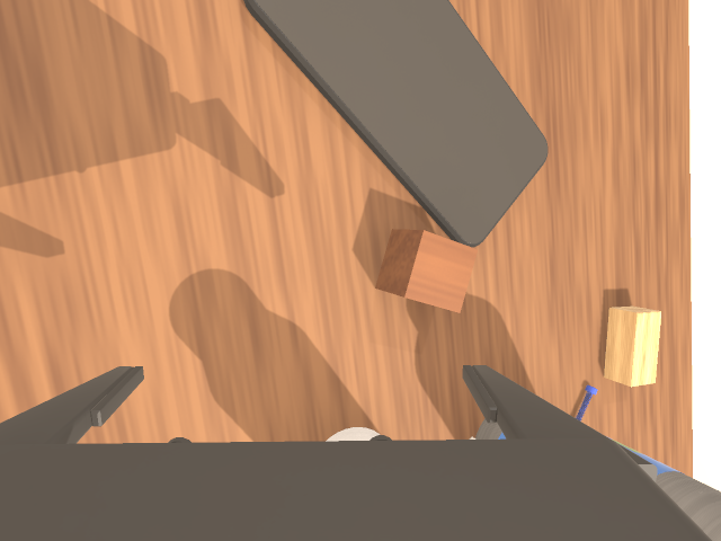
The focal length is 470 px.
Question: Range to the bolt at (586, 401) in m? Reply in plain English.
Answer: 0.273 m or so.

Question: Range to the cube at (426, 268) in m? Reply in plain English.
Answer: 0.193 m or so.

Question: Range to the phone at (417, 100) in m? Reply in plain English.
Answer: 0.207 m or so.

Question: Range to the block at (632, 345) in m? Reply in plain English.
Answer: 0.265 m or so.

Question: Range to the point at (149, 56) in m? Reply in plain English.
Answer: 0.172 m or so.

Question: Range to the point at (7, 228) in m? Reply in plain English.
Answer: 0.160 m or so.

